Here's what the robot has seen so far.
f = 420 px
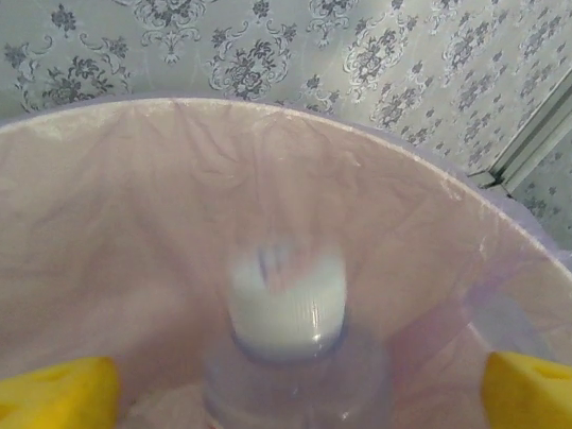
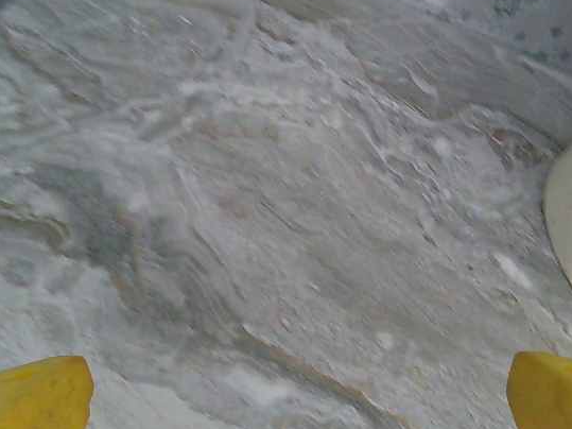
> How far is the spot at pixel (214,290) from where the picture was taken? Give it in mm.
247
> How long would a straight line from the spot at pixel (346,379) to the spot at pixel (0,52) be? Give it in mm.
333
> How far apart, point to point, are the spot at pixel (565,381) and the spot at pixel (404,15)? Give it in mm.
423
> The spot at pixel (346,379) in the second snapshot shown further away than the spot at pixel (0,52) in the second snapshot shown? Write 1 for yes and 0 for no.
0
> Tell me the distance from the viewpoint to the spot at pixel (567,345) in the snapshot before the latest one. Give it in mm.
144
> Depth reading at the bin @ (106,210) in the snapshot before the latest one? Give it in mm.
185
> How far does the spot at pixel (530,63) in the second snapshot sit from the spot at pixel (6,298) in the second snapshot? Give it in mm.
486
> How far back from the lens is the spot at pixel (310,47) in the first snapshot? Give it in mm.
312
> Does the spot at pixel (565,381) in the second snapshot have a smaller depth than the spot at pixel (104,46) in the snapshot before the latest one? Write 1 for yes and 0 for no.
1
